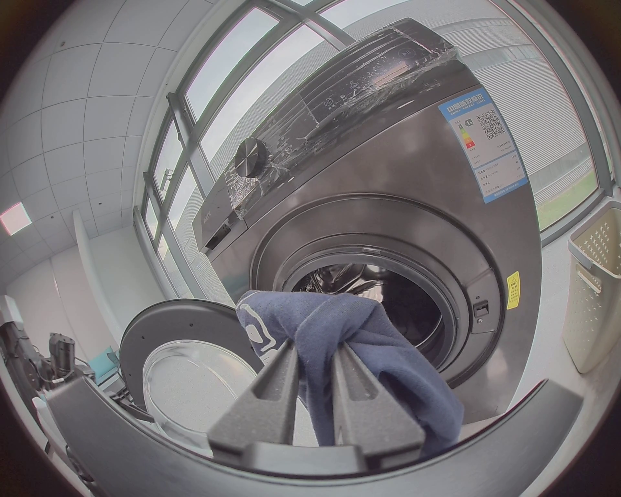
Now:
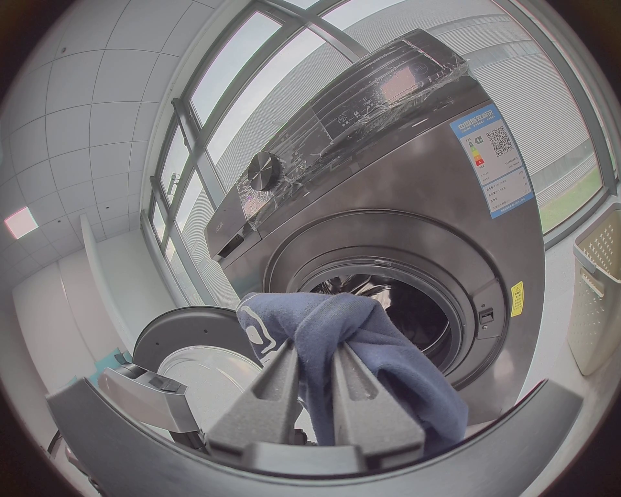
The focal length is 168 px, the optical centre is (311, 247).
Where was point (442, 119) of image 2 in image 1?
[431, 102]
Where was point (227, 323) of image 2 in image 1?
[213, 316]
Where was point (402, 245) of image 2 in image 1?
[391, 232]
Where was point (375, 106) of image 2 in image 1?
[361, 89]
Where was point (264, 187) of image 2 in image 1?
[249, 173]
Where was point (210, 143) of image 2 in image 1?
[203, 138]
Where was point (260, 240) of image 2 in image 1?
[246, 229]
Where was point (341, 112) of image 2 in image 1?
[328, 95]
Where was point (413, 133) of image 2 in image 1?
[400, 115]
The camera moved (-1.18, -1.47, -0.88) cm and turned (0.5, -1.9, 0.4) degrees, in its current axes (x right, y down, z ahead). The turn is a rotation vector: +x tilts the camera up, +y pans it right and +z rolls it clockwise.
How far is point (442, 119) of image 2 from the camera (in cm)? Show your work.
Match in image 1: (431, 102)
Lens distortion: too large to triangulate
Depth by eye ≈ 11.6 cm
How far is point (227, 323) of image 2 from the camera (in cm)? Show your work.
Match in image 1: (213, 316)
Lens distortion: too large to triangulate
Depth by eye ≈ 31.6 cm
